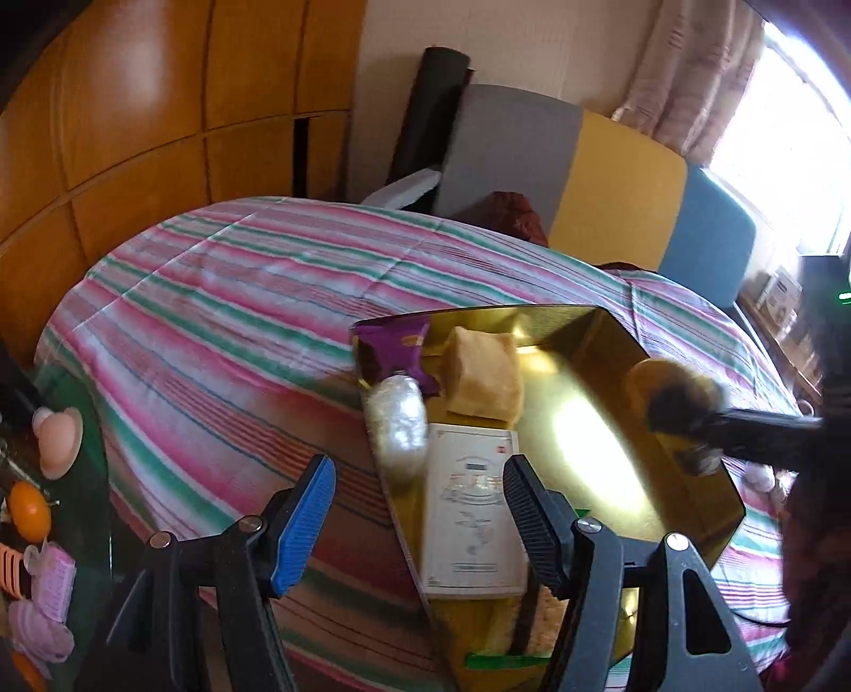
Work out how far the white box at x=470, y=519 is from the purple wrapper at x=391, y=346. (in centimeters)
13.6 centimeters

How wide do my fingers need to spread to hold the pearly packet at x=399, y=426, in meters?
0.038 meters

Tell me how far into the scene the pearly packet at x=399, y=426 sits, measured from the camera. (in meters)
0.205 meters

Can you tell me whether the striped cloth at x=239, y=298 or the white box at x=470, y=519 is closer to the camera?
the white box

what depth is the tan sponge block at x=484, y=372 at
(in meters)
0.243 meters

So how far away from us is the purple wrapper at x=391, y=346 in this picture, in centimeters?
23.9 centimeters

